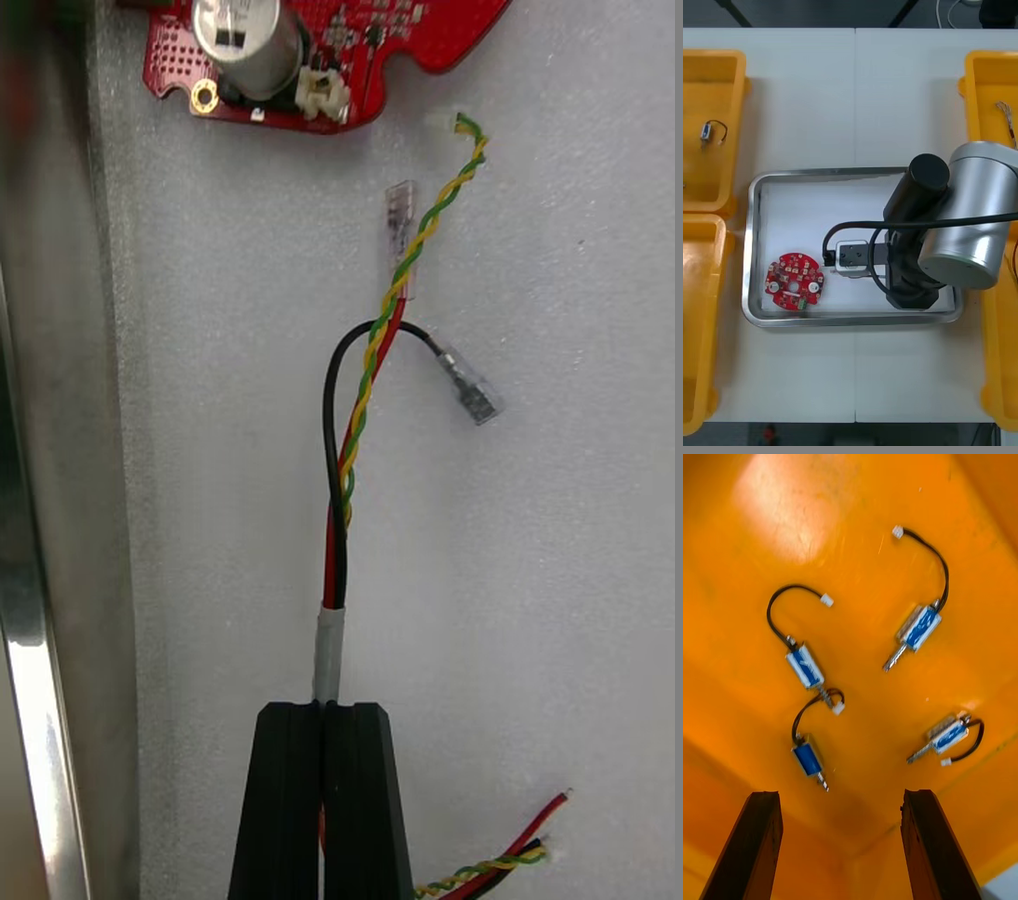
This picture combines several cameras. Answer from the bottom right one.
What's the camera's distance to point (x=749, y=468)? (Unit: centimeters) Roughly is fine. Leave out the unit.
16
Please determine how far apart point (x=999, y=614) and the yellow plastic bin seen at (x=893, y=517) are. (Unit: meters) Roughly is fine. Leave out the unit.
0.10
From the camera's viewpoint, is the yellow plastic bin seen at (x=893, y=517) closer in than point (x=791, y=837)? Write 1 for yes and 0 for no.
1
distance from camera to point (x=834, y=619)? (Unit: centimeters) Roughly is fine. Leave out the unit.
19
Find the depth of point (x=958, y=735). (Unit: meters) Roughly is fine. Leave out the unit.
0.21
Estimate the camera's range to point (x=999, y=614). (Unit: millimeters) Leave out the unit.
200
